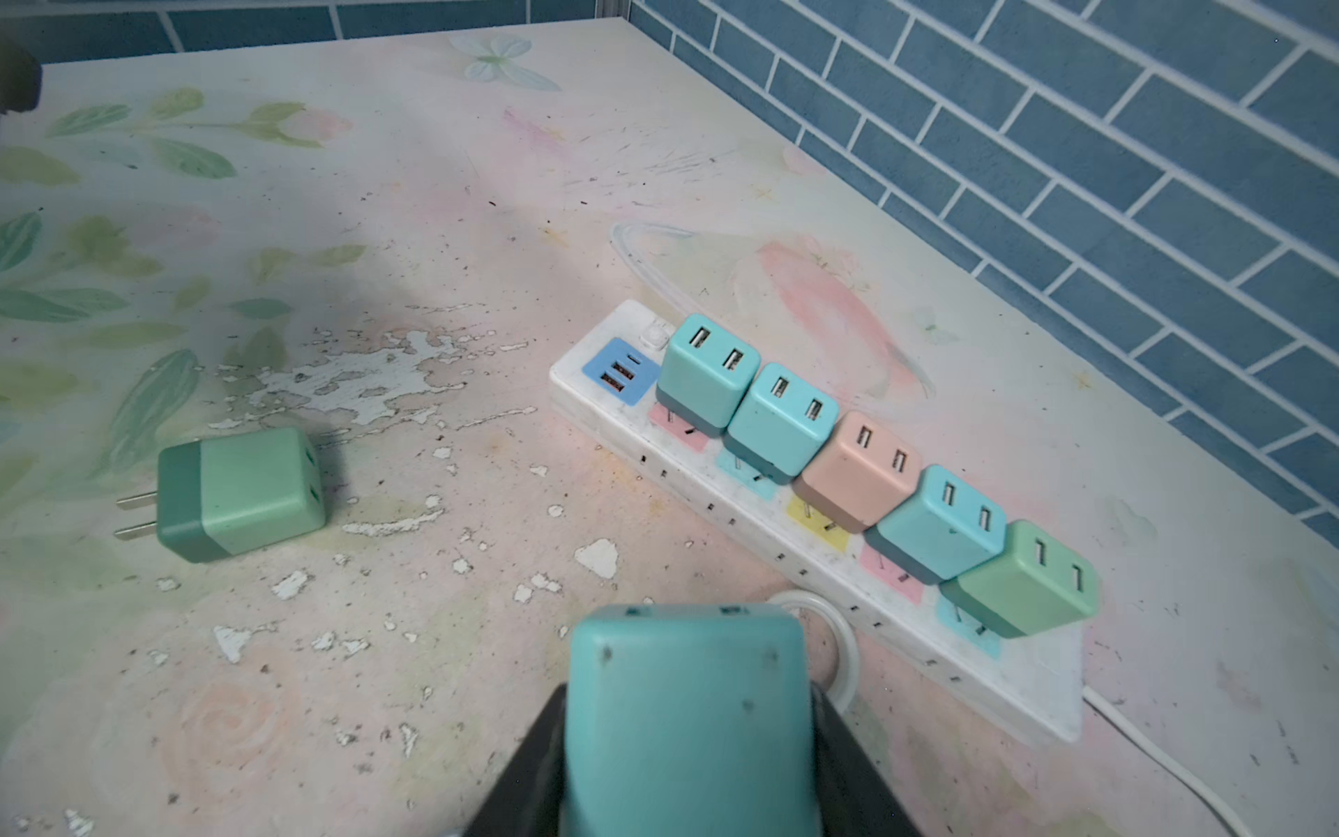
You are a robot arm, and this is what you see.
If the robot pushed the white power strip sideways toward the green plug at pixel <239, 486>, would it push to the left or right, as seen by the camera? Answer: left
In normalised coordinates running from -1 at the right edge to +1 at the left edge, is the green plug at pixel <239, 486>'s horizontal coordinate negative or positive? Answer: positive
Reading the scene left to right like a line of text, which comes first, the white power strip or the teal plug at pixel <708, 367>? Answer: the teal plug
